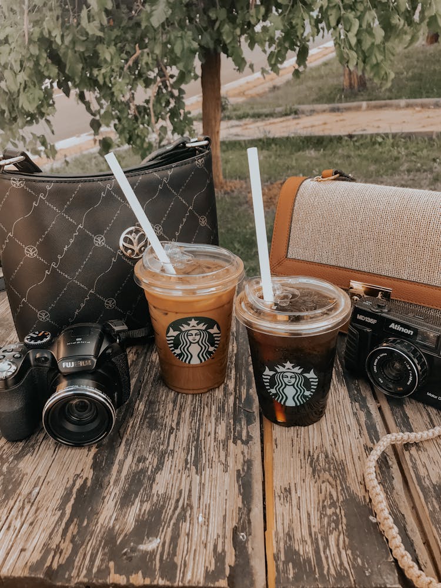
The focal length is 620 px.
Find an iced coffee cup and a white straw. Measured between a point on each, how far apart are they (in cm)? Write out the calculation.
Iced coffee cup: pixel (191, 311), depth ≈ 55.6 cm
White straw: pixel (260, 224), depth ≈ 51.8 cm
Difference across the image ≈ 9.4 cm
Depth difference = 55.6 - 51.8 = 3.8 cm
Total distance = sqrt(difference across the image^2 + depth difference^2) = sqrt(9.4^2 + 3.8^2) = 10.1 cm
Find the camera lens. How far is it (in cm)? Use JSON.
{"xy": [78, 415], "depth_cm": 54.2}
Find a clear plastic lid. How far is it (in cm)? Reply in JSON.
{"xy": [293, 306], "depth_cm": 53.3}
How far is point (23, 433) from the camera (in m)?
0.545
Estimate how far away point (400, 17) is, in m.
0.805
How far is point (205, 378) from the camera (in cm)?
58.9
